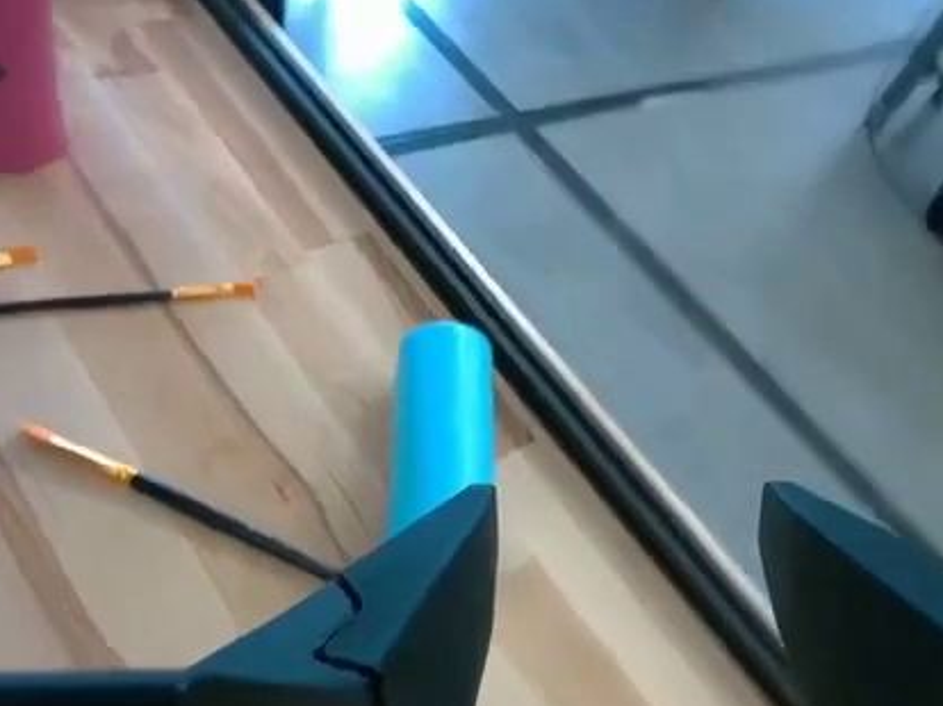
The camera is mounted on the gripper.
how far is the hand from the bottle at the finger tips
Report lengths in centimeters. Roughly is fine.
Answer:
25 centimeters
